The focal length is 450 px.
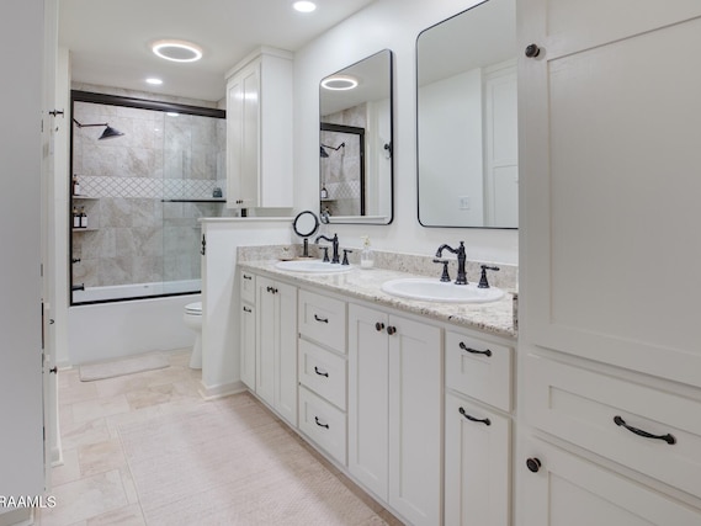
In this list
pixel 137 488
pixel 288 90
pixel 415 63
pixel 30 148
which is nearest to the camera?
pixel 30 148

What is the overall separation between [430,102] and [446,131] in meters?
0.18

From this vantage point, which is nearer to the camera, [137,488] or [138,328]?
[137,488]

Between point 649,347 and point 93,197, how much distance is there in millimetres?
4539

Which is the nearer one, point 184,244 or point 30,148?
point 30,148

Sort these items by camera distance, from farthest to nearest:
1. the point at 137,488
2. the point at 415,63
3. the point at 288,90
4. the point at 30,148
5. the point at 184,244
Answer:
1. the point at 184,244
2. the point at 288,90
3. the point at 415,63
4. the point at 137,488
5. the point at 30,148

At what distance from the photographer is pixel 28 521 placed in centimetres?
166

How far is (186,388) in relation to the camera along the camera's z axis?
3.04m

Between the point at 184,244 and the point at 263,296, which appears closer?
the point at 263,296

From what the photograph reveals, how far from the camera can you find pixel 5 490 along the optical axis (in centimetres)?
156

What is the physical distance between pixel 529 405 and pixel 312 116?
2.57 metres

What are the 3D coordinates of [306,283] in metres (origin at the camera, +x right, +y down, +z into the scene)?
(-0.22, 0.10, 2.16)

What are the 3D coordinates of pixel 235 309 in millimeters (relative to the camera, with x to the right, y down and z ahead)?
(-774, 316, 3008)

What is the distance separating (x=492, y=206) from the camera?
77.9 inches

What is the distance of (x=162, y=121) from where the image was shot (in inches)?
170

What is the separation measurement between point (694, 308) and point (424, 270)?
148 centimetres

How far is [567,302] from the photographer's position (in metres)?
1.04

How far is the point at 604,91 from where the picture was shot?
3.16 ft

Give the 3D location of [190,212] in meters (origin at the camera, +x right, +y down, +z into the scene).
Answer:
(-1.61, -0.51, 4.48)

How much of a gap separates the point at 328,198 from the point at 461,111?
3.88 ft

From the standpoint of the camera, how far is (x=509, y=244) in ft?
6.33

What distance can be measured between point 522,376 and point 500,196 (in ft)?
3.28

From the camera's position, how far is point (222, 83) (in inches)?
166
